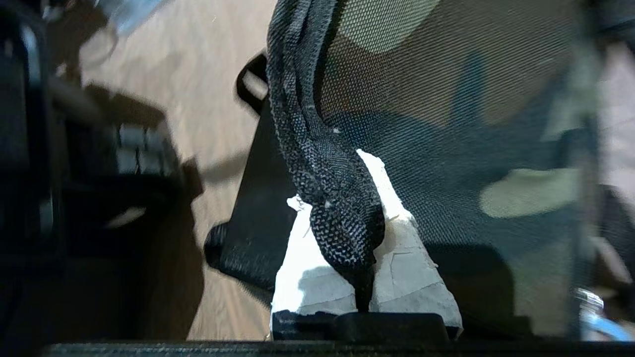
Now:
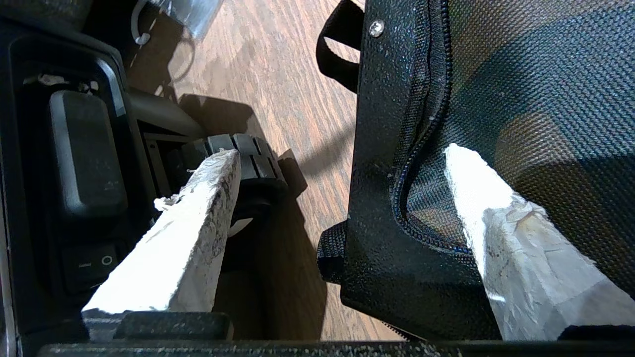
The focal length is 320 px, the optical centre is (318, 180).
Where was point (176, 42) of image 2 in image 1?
[96, 30]
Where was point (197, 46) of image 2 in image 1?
[119, 40]
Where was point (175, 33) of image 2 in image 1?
[97, 22]
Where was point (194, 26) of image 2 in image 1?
[121, 21]
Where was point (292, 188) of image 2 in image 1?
[189, 191]
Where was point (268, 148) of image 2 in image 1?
[174, 150]
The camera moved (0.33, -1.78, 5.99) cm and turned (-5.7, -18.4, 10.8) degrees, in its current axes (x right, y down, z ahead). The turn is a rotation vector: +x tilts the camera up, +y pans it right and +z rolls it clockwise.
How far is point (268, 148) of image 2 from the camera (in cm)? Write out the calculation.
Same point in image 1: (174, 150)
Lens distortion: small
With the camera's turn undone = (174, 150) rotated by (5.7, 18.4, -10.8) degrees = (278, 138)
Parallax in x = 278 - 268 = 10 px
Pixels from centre = 278 - 318 = -40 px
Depth = (focal length * move right - pixels from centre * move ahead) / parallax = (320 * 0.33 - (-40) * 5.99) / 10 = (105.6 - (-239.6)) / 10 = 345.2 / 10 = 34.5 cm
